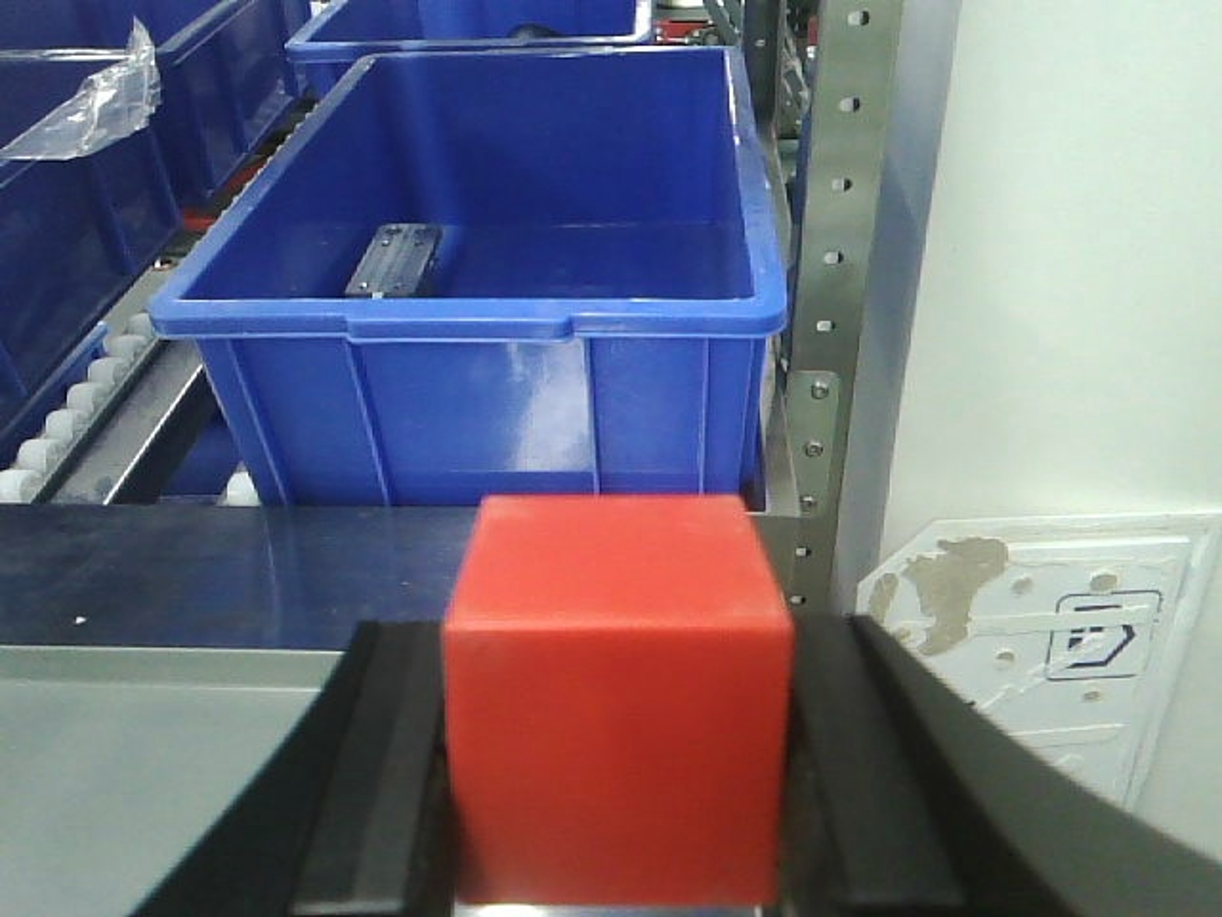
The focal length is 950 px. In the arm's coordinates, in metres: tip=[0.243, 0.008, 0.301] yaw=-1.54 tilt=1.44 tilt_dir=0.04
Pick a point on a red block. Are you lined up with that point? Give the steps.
Red block: pixel (615, 698)
Going straight down, the gripper lands at: (610, 664)
Offset right in the image ~ 0.001 m
Offset up in the image ~ -0.026 m
Image right, in the arm's axes = (cos(yaw), sin(yaw)) = (cos(-1.54), sin(-1.54)) = (0.031, -1.000)
Image up, in the arm's axes = (-sin(yaw), cos(yaw)) = (1.000, 0.031)
Move = offset right * image right + offset up * image up = 0.001 * (0.031, -1.000) + (-0.026) * (1.000, 0.031) = (-0.026, -0.002) m
New position = tip + move = (0.243, 0.008) + (-0.026, -0.002) = (0.217, 0.006) m
Length of the move = sqrt((-0.026)**2 + (-0.002)**2) = 0.026 m
Lined up (within 0.02 m)? 0.026 >= 0.02, so no
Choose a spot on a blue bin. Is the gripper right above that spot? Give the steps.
Blue bin: pixel (499, 365)
Going straight down, the gripper lands at: (610, 664)
Offset right in the image ~ -0.064 m
Offset up in the image ~ 0.375 m
Image right, in the arm's axes = (cos(yaw), sin(yaw)) = (cos(-1.54), sin(-1.54)) = (0.031, -1.000)
Image up, in the arm's axes = (-sin(yaw), cos(yaw)) = (1.000, 0.031)
Move = offset right * image right + offset up * image up = -0.064 * (0.031, -1.000) + 0.375 * (1.000, 0.031) = (0.373, 0.076) m
New position = tip + move = (0.243, 0.008) + (0.373, 0.076) = (0.616, 0.084) m
Length of the move = sqrt(0.373**2 + 0.076**2) = 0.381 m
Lined up (within 0.02 m)? 0.381 >= 0.02, so no
